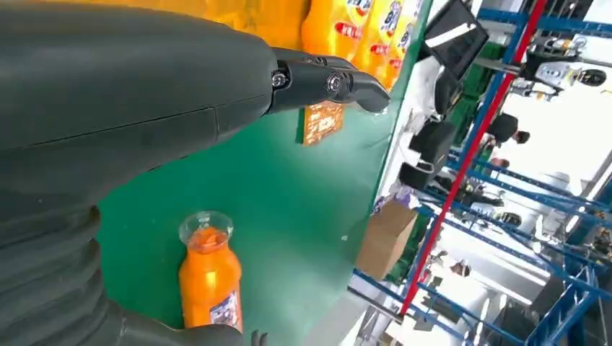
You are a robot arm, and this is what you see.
From where the picture was taken, the surface at 180,230 is about 35 centimetres away.
From where the picture was taken, the surface at 207,262 is about 36 centimetres away.
From where the picture was taken, the surface at 326,42 is about 35 centimetres away.
From where the picture was taken, the surface at 213,250 is about 35 centimetres away.
From where the picture was taken, the surface at 198,230 is about 35 centimetres away.
From where the picture was taken, the surface at 296,42 is about 39 centimetres away.
The surface at 206,287 lies at roughly 36 centimetres from the camera.
